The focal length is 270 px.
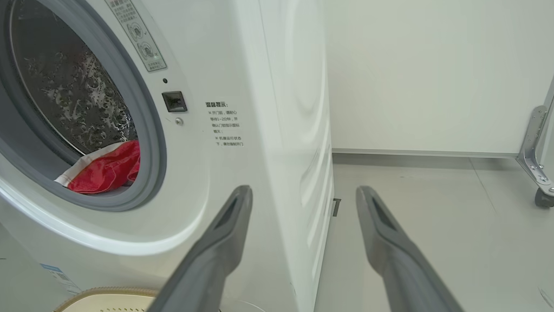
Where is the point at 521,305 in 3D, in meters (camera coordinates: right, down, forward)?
(0.489, 0.296, 0.457)

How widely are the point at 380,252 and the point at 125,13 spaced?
0.297 metres

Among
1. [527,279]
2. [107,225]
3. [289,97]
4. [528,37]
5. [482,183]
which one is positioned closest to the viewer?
[289,97]

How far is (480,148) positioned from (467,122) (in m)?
0.102

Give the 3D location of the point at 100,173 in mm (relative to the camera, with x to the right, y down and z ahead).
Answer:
(-306, 31, 470)

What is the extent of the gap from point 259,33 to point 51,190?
0.432 metres

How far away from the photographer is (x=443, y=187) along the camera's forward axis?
2.670 ft

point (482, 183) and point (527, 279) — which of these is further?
point (482, 183)

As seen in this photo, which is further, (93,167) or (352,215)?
(352,215)

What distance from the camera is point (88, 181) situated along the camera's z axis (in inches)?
18.18

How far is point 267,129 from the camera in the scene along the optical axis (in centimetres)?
27.6

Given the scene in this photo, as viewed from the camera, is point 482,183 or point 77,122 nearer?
point 77,122

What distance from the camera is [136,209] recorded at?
1.327ft

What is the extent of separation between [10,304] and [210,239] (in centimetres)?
97.7

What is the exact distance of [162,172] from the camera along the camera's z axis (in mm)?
350

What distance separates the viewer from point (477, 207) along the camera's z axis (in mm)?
711

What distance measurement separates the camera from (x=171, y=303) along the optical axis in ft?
0.197

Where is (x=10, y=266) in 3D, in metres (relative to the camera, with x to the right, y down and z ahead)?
(-0.837, 0.343, 0.798)

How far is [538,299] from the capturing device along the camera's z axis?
46.1 centimetres

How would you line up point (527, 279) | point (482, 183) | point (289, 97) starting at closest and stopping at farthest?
point (289, 97)
point (527, 279)
point (482, 183)

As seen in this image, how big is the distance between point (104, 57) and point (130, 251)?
31.0 centimetres

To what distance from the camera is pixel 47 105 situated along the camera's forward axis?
0.473 m

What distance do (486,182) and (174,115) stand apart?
931 mm
